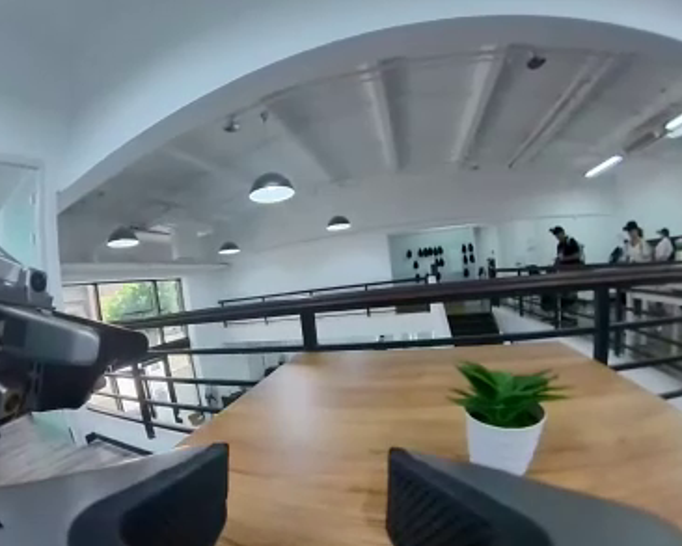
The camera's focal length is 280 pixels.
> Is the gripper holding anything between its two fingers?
No, there is nothing held between the gripper's fingers.
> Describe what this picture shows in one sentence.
A robot gripper's view over a wooden table with a small green potted plant on it, beside a dark railing in a bright white indoor space with hanging lamps and a few people in the background.
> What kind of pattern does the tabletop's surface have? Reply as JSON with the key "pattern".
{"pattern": "wood grain"}
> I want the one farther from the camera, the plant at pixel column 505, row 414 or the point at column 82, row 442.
The more distant is the point at column 82, row 442.
